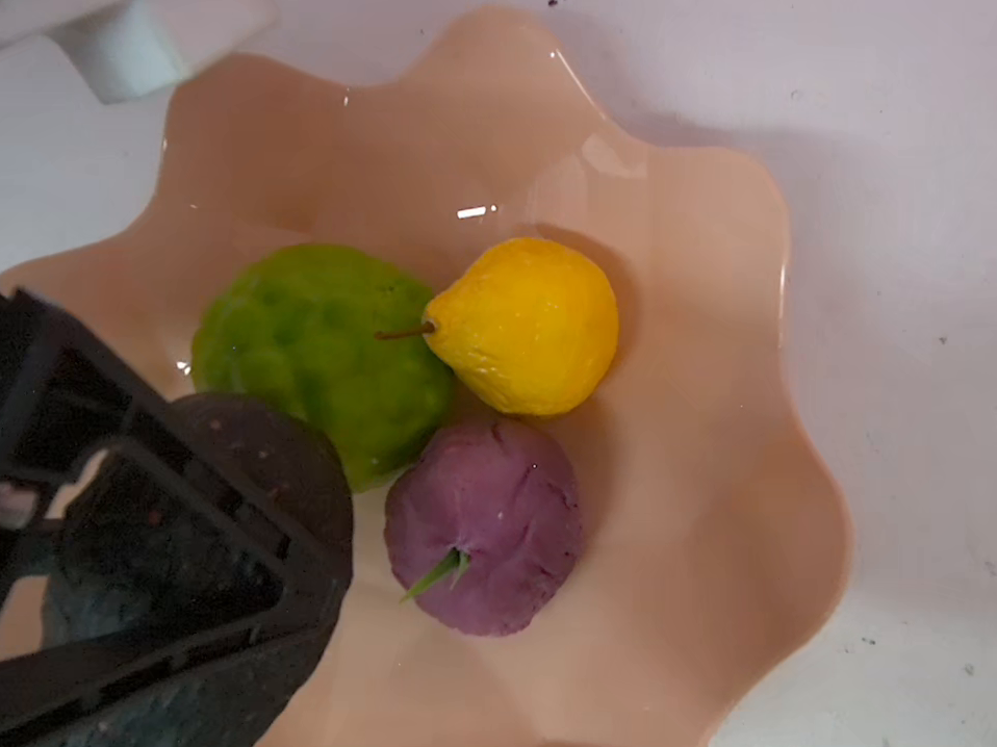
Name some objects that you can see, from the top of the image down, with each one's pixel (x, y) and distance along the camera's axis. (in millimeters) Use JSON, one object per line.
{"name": "yellow pear", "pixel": [531, 328], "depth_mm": 193}
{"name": "green fruit", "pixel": [297, 332], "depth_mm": 188}
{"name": "purple round fruit", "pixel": [485, 529], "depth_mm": 182}

